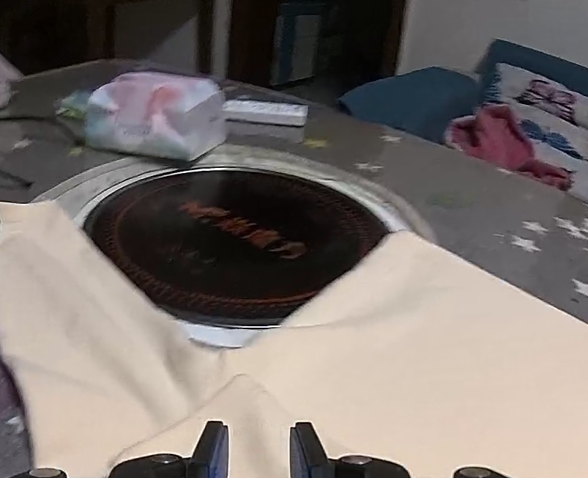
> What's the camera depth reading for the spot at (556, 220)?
500 millimetres
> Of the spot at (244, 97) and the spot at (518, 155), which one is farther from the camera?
the spot at (518, 155)
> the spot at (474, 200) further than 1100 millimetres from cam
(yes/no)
no
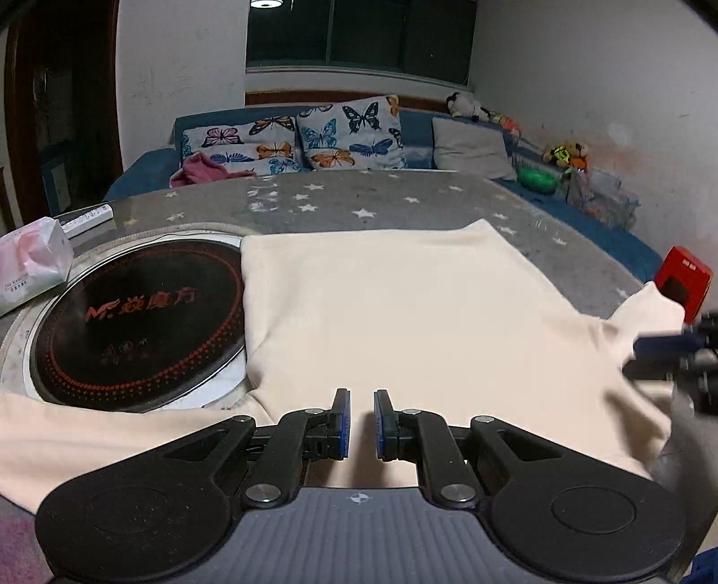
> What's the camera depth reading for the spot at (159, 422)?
161 millimetres
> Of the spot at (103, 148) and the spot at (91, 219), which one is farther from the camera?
the spot at (103, 148)
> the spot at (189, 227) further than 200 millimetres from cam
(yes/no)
yes
